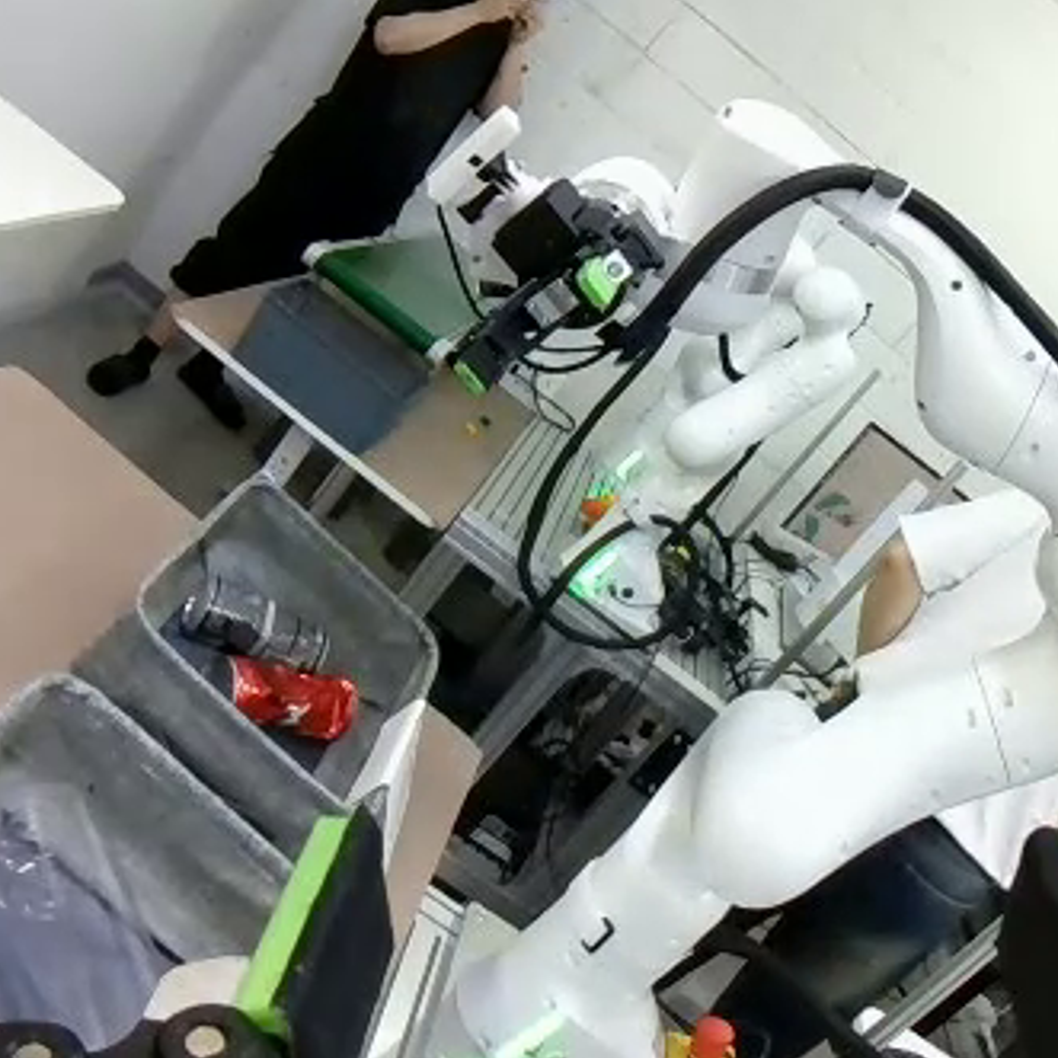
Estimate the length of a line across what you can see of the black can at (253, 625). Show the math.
True size ≈ 12.6 cm
Edges: (190, 600), (327, 654)
Size in the image = √((327 − 190)² + (654 − 600)²) = 147 px
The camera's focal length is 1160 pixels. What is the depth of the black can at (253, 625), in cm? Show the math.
Distance from the camera = focal length × true size ÷ size in the image = 1160 × 12.6 ÷ 147 = 99.4 cm
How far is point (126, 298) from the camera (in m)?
3.37
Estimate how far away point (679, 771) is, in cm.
95.6
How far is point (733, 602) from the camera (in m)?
2.41
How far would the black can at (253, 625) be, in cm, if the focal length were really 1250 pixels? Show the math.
Distance from the camera = focal length × true size ÷ size in the image = 1250 × 12.6 ÷ 147 = 107.1 cm
